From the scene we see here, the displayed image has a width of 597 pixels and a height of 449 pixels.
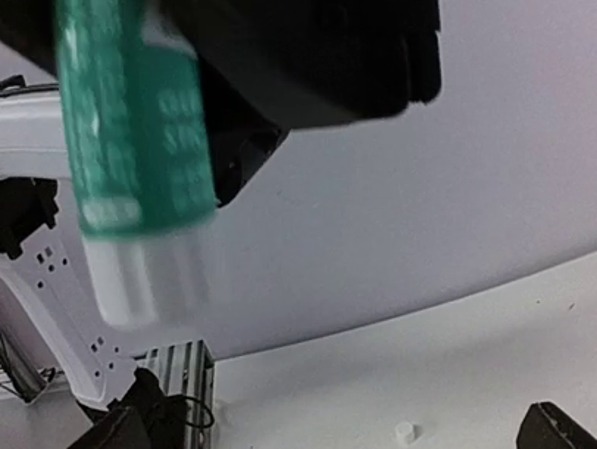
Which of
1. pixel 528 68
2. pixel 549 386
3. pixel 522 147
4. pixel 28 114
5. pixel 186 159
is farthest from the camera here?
pixel 522 147

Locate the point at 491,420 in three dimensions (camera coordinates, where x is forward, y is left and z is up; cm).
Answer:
(52.0, -21.5, -22.7)

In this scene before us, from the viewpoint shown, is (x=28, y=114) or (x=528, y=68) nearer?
(x=28, y=114)

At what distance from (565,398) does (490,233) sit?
25.9 cm

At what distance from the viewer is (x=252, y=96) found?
0.283 ft

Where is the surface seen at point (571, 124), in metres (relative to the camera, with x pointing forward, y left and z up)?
(0.611, -0.372, 0.132)

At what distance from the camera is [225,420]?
0.63m

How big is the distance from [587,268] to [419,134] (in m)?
0.35

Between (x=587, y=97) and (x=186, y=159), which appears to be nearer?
(x=186, y=159)

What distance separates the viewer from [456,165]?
24.57 inches

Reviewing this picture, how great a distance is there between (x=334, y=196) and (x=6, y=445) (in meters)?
0.62

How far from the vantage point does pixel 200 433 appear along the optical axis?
61.1cm

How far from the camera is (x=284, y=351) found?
2.349 ft

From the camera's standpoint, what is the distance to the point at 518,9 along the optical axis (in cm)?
53.5

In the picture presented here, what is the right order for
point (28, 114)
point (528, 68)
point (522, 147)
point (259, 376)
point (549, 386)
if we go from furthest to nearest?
point (259, 376), point (522, 147), point (528, 68), point (549, 386), point (28, 114)

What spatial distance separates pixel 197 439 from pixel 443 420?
304 mm

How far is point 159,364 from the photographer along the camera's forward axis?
2.434 ft

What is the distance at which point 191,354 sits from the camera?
0.73 m

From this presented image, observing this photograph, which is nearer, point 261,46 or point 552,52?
point 261,46

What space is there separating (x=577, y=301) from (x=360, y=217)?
0.33 metres

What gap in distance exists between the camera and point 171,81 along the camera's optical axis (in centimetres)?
5.6

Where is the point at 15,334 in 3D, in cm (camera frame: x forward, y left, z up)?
(70.0, 44.3, -17.9)

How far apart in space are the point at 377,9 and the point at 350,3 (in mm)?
11
